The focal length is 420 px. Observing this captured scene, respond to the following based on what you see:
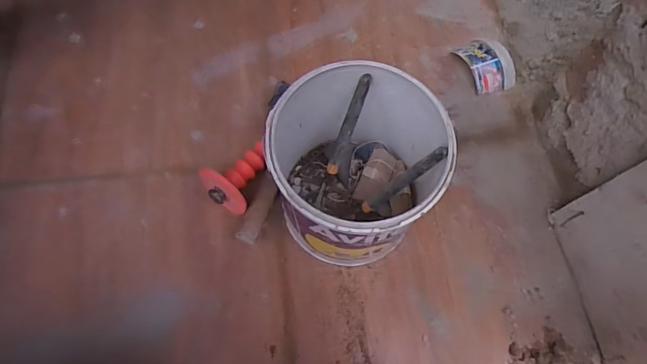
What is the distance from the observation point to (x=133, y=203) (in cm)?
57.8

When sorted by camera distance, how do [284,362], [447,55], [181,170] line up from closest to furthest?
[284,362], [181,170], [447,55]

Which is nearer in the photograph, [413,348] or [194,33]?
[413,348]

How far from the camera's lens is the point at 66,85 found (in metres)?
0.620

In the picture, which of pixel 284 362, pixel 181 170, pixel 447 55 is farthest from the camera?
pixel 447 55

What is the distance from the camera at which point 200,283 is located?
52.9 centimetres

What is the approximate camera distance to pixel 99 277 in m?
0.571

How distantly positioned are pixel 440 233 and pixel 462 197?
0.214 ft

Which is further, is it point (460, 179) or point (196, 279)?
point (460, 179)

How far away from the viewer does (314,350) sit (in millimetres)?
519

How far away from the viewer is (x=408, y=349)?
1.700ft

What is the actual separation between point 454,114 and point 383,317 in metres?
0.325

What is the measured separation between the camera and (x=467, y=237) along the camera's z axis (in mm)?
566

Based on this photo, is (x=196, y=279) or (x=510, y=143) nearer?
(x=196, y=279)

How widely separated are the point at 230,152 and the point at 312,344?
0.277 meters

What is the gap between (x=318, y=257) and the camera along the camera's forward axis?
1.800 feet

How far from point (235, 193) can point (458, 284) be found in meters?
0.307

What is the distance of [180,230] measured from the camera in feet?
1.849

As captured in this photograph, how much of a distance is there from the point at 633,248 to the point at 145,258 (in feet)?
1.866

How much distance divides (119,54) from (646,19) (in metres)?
0.671

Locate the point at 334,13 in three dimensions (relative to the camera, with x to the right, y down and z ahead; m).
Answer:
(0.018, -0.277, 0.697)

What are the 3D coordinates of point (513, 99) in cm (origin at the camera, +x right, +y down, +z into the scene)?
(28.4, -12.3, 63.9)

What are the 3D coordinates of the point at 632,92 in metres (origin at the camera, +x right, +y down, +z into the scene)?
(0.320, -0.093, 0.443)
